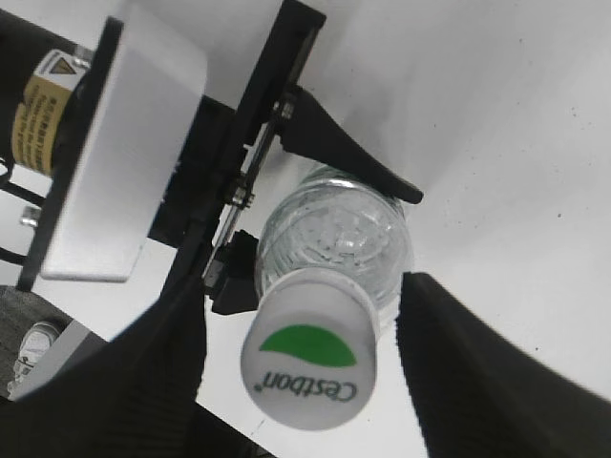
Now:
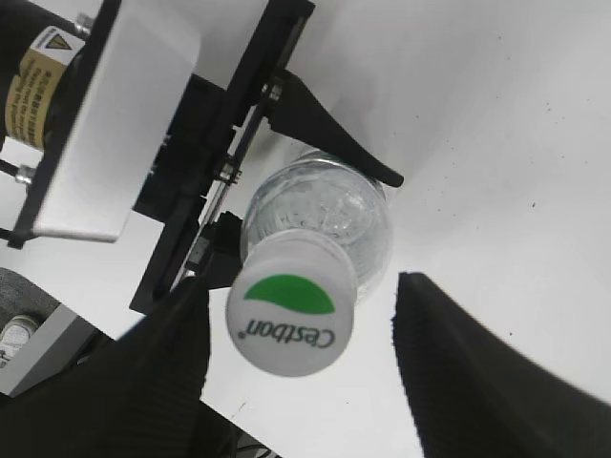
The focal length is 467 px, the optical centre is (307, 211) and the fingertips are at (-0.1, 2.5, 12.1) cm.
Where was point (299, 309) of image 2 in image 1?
[317, 361]
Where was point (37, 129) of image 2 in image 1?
[44, 157]
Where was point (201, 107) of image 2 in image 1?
[211, 130]
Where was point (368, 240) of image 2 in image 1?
[385, 257]
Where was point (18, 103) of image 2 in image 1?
[24, 132]
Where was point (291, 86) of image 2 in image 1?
[303, 103]
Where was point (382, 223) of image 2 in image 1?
[400, 241]
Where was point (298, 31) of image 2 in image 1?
[309, 43]
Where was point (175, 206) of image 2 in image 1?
[187, 233]
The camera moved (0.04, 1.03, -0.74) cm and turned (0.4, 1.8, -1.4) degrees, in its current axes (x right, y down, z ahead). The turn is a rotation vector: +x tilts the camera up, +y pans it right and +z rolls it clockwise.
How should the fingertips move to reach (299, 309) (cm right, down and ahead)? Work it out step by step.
Match in image 1: (317, 361)
Lens distortion: small
Corrected for the turn = (317, 361) rotated by (-0.4, -1.8, 1.4) degrees = (299, 365)
Shift in y = 365 - 309 = 56 px
Pixels from centre = 365 - 211 = 154 px
Depth = (focal length × move down - pixels from centre × move ahead) / shift = (467 × 1.03 - 154 × (-0.74)) / 56 = (481.01 - (-113.96)) / 56 = 594.97 / 56 = 10.6 cm
Right of the camera = (x - centre x) × depth / focal length = (299 - 307) × 10.6 / 467 = -0.2 cm
Down from the camera = (y - centre y) × depth / focal length = (309 - 211) × 10.6 / 467 = 2.2 cm
Offset = (right, down, depth) - fingertips = (-0.2, 2.2, 10.6) - (-0.1, 2.5, 12.1) = (-0.1, -0.3, -1.5) cm
Is that point where the fingertips would close? yes
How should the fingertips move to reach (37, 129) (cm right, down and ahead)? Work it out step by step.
Match in image 1: (44, 157)
Lens distortion: small
Corrected for the turn = (44, 157) rotated by (-0.4, -1.8, 1.4) degrees = (26, 153)
Shift in y = 153 - 129 = 24 px
Pixels from centre = 153 - 211 = -58 px
Depth = (focal length × move down - pixels from centre × move ahead) / shift = (467 × 1.03 - (-58) × (-0.74)) / 24 = (481.01 - 42.92) / 24 = 438.09 / 24 = 18.3 cm
Right of the camera = (x - centre x) × depth / focal length = (37 - 307) × 18.3 / 467 = -10.6 cm
Down from the camera = (y - centre y) × depth / focal length = (129 - 211) × 18.3 / 467 = -3.2 cm
Offset = (right, down, depth) - fingertips = (-10.6, -3.2, 18.3) - (-0.1, 2.5, 12.1) = (-10.5, -5.7, 6.2) cm
Is that point where the fingertips would close? no
